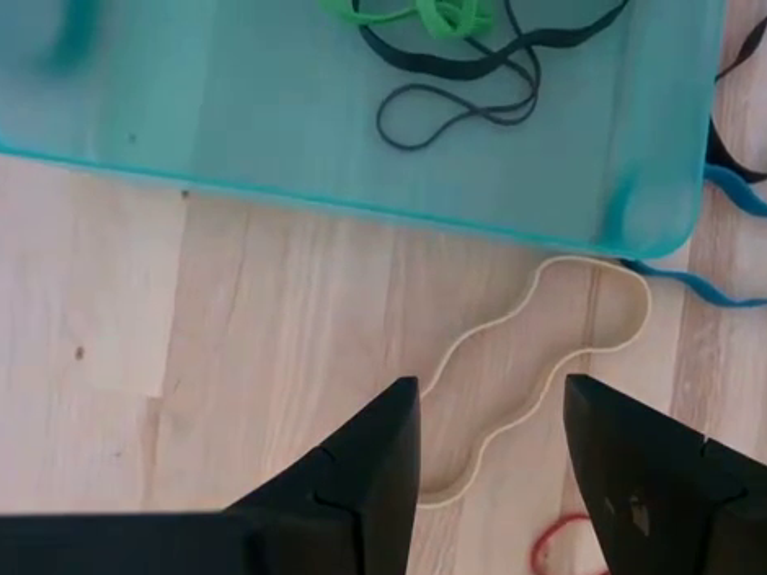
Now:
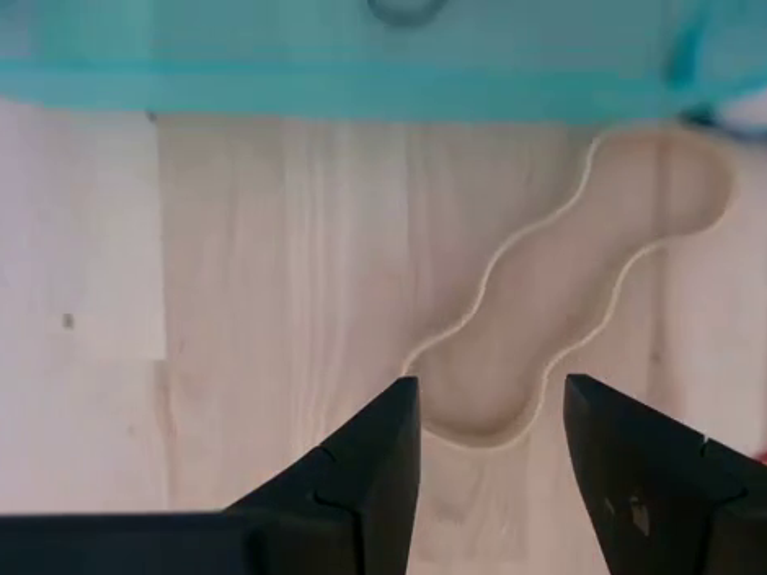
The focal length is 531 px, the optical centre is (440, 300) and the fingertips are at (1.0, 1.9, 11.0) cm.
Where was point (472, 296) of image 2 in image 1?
[432, 372]
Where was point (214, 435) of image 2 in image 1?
[191, 467]
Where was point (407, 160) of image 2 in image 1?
[392, 254]
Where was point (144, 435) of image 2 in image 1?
[128, 461]
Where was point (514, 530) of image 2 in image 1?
out of view
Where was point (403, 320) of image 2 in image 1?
[372, 383]
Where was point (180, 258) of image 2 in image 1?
[188, 311]
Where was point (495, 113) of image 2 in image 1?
[467, 231]
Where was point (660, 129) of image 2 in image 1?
[594, 261]
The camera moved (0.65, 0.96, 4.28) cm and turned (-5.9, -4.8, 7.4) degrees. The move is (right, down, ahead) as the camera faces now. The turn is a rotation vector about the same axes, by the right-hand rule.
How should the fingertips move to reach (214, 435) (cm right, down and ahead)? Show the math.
In image 1: (191, 467)
Lens distortion: small
Corrected for the turn = (191, 467) rotated by (5.9, 4.8, -7.4) degrees = (268, 430)
Parallax in x = 268 − 214 = 54 px
Pixels from centre = 268 − 440 = -172 px
Depth = (focal length × move right − pixels from centre × move ahead) / parallax = (531 × 0.65 − (-172) × 4.28) / 54 = (345.15 − (-736.16)) / 54 = 1081.31 / 54 = 20.0 cm
Right of the camera = (x − centre x) × depth / focal length = (214 − 440) × 20.0 / 531 = -8.5 cm
Down from the camera = (y − centre y) × depth / focal length = (435 − 300) × 20.0 / 531 = 5.1 cm
From the fingertips = (right, down, depth) − fingertips = (-8.5, 5.1, 20.0) − (1.0, 1.9, 11.0) = (-9.5, 3.2, 9.0) cm
Between the fingers? no
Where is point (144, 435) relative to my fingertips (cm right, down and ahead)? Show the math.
In image 1: (128, 461)
Lens distortion: small
Corrected for the turn = (128, 461) rotated by (5.9, 4.8, -7.4) degrees = (211, 431)
Parallax in x = 211 − 144 = 67 px
Pixels from centre = 211 − 440 = -229 px
Depth = (focal length × move right − pixels from centre × move ahead) / parallax = (531 × 0.65 − (-229) × 4.28) / 67 = (345.15 − (-980.12)) / 67 = 1325.27 / 67 = 19.8 cm
Right of the camera ≈ -11.2 cm
Down from the camera ≈ 5.1 cm
From the fingertips = (right, down, depth) − fingertips = (-11.2, 5.1, 19.8) − (1.0, 1.9, 11.0) = (-12.2, 3.2, 8.8) cm
Between the fingers? no
